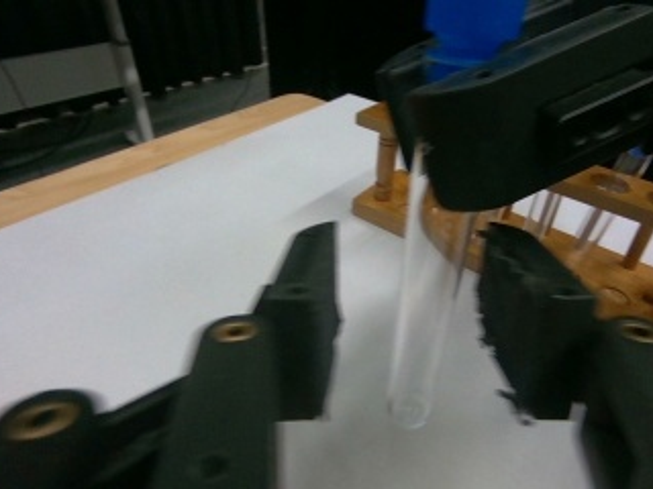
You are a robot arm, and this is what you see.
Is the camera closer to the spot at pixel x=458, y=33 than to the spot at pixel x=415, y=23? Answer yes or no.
yes

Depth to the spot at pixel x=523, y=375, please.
roughly 76 mm

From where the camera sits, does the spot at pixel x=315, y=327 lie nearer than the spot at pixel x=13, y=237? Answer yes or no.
yes

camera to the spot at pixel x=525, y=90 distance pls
roughly 68 mm

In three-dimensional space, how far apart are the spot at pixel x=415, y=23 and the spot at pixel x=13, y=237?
roughly 959 mm

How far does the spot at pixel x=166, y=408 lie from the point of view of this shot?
roughly 70 mm

